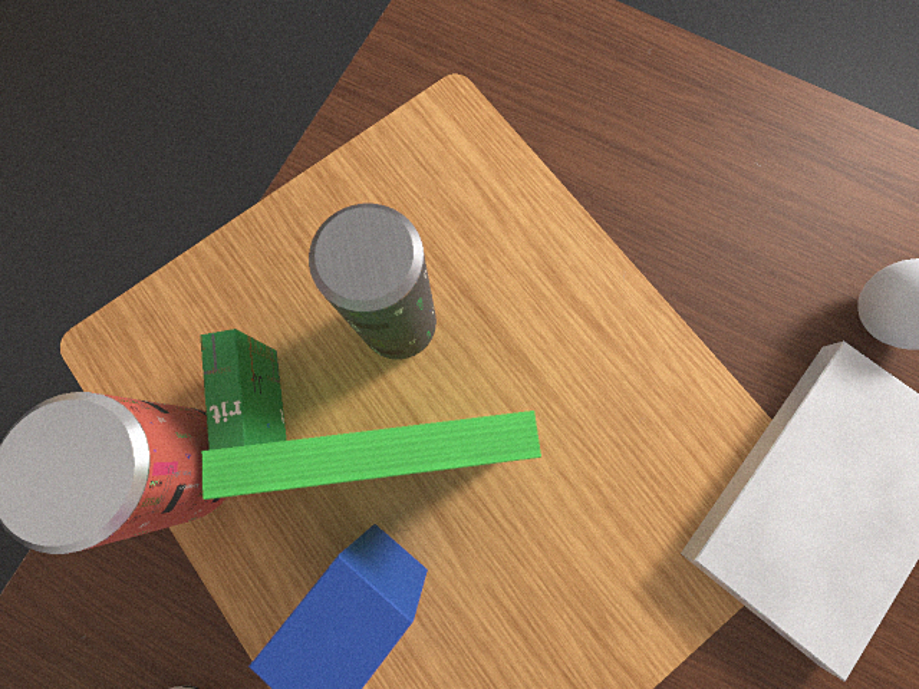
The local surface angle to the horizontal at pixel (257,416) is 90 deg.
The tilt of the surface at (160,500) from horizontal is 90 deg.
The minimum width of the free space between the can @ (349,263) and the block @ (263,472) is 5cm.
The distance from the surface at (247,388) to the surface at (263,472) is 9cm.
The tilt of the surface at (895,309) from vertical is 26 deg.
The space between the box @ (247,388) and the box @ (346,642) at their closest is 6cm.
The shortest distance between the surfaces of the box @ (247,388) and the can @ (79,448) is 1cm.
